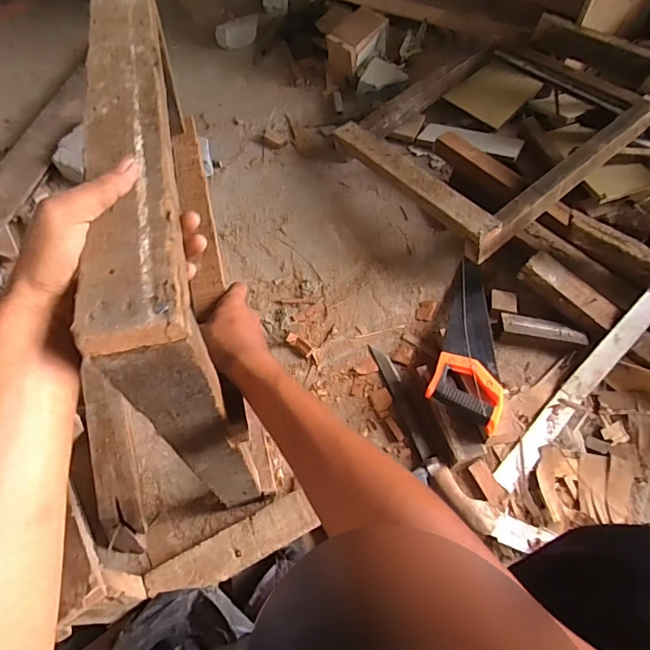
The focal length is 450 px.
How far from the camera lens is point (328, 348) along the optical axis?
0.88m

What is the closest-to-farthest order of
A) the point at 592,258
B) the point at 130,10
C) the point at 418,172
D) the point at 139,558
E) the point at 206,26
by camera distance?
the point at 130,10, the point at 139,558, the point at 592,258, the point at 418,172, the point at 206,26

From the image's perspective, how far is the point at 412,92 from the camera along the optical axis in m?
1.16

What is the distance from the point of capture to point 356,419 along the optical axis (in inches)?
31.58

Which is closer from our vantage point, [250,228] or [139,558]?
[139,558]

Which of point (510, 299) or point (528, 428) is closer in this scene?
point (528, 428)

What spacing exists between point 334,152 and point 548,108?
59.0 cm

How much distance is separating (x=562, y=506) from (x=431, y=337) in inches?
13.92

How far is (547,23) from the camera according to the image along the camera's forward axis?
1.09 meters

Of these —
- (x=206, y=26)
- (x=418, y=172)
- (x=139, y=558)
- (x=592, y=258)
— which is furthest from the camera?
(x=206, y=26)

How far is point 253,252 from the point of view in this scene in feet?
3.29

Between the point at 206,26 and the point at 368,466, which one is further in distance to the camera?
the point at 206,26

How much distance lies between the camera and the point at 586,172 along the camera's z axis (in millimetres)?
923

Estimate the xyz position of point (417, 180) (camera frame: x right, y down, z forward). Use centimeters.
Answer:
(20.3, -31.7, 96.8)

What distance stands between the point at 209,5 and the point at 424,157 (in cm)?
102.4

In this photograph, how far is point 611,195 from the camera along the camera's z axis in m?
1.02

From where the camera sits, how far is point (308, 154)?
1171mm

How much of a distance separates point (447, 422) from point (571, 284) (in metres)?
0.40

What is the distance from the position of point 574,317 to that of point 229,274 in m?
0.68

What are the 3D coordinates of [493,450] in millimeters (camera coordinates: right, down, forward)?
(289, 215, 774)

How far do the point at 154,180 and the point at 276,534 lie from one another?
0.54 metres

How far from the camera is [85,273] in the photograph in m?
0.27

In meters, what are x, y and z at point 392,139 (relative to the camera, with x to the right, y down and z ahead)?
(0.182, -0.501, 1.187)
